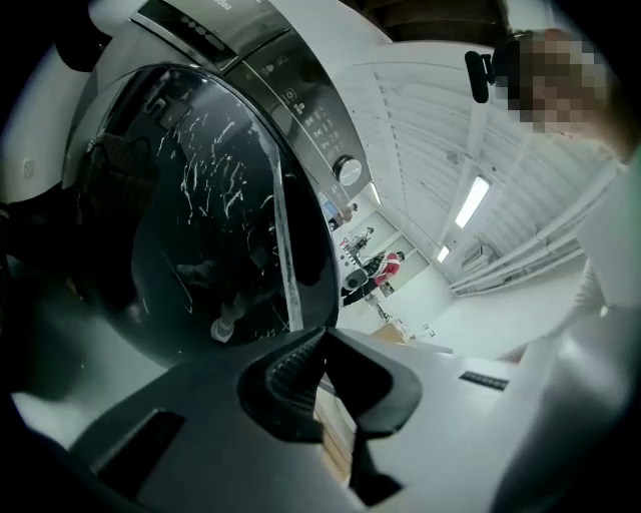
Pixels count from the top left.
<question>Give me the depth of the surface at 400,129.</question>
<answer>Approx. 2.028 metres</answer>
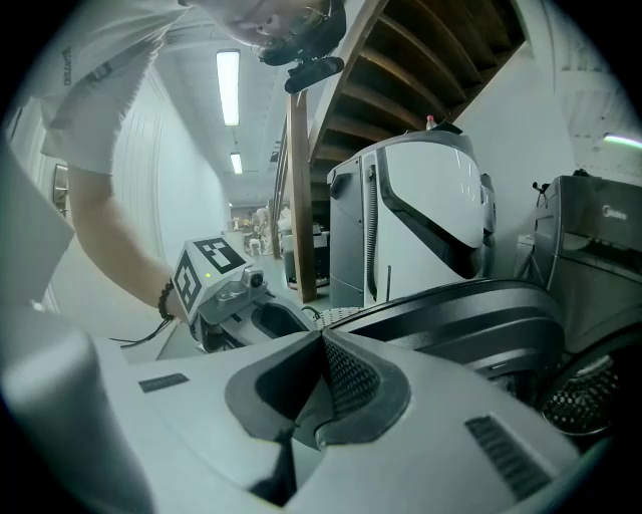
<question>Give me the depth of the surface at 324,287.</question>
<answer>Approx. 1.611 metres</answer>
